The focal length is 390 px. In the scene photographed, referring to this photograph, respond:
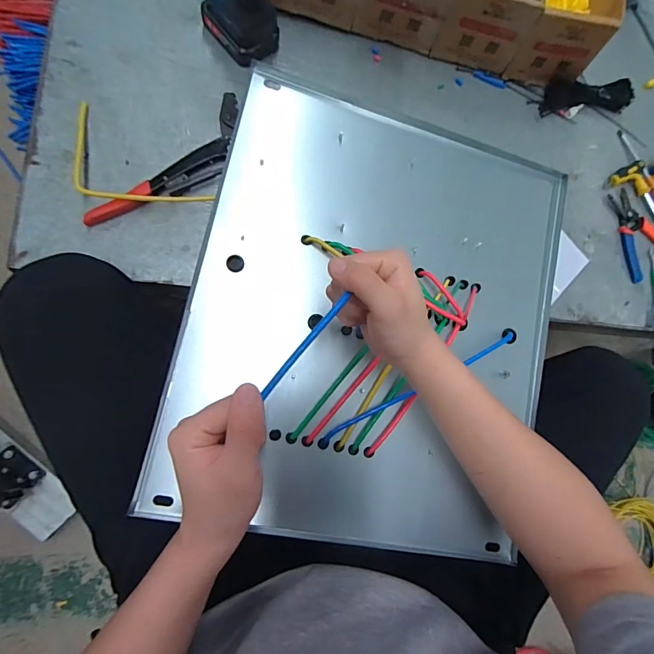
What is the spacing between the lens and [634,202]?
2.181ft

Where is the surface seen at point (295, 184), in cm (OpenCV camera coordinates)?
(-3.5, -16.6, 47.7)

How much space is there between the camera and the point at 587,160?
659 millimetres

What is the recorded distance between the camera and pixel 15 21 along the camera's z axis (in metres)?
0.952

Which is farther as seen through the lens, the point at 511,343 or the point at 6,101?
the point at 6,101

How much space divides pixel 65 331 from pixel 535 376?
0.544 m

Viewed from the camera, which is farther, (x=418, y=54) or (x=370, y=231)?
(x=418, y=54)

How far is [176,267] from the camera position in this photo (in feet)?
1.683

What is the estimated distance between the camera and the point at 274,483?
1.378 ft

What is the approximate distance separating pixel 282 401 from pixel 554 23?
26.22 inches

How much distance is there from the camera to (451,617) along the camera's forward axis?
39.3 cm

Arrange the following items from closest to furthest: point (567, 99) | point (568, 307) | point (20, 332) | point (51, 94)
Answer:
point (20, 332) < point (51, 94) < point (568, 307) < point (567, 99)

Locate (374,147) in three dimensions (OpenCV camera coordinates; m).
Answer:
(0.061, -0.222, 0.502)

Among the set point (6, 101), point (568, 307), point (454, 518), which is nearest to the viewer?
point (454, 518)

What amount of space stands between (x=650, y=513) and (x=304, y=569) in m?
1.156

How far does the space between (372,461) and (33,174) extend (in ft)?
1.735

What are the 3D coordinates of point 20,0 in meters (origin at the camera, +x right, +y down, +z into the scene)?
(-0.665, -0.710, 0.959)

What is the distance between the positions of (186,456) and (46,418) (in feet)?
0.735

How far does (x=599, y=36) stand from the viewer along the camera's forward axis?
593mm

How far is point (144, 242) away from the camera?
1.679 feet

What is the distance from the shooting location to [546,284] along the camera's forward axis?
506 millimetres

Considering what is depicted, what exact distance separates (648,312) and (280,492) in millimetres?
660

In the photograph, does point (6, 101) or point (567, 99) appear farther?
point (6, 101)
